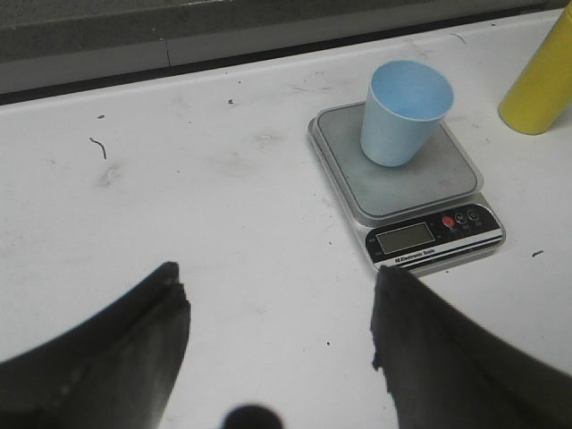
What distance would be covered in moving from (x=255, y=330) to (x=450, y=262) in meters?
0.194

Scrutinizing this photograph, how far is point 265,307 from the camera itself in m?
0.394

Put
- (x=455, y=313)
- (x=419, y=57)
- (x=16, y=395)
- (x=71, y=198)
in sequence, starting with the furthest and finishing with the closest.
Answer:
(x=419, y=57) → (x=71, y=198) → (x=455, y=313) → (x=16, y=395)

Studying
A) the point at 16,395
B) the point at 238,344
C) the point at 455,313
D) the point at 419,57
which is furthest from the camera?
the point at 419,57

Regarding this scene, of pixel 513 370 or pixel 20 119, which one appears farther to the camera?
pixel 20 119

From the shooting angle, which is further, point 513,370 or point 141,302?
point 141,302

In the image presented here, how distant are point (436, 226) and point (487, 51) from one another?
1.099 feet

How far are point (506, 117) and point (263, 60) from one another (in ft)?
1.033

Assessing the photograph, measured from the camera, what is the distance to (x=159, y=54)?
0.522 meters

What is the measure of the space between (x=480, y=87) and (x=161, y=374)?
58.8 centimetres

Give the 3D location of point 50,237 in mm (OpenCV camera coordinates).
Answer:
(-220, 40, 412)

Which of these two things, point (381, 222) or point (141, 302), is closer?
point (141, 302)

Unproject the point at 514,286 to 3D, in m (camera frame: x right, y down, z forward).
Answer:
(0.220, 0.089, 0.426)

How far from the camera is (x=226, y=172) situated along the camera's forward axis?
471 mm

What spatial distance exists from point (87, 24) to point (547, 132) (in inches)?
21.26

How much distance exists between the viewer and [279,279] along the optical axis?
0.409 m

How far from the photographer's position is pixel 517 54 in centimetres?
62.7

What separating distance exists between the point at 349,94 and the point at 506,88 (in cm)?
21.4

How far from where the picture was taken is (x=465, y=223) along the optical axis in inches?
17.13

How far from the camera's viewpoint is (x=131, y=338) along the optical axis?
8.3cm

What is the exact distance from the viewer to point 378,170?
17.38 inches

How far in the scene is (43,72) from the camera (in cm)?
48.7

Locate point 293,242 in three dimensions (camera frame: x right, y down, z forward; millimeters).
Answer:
(7, 47, 431)
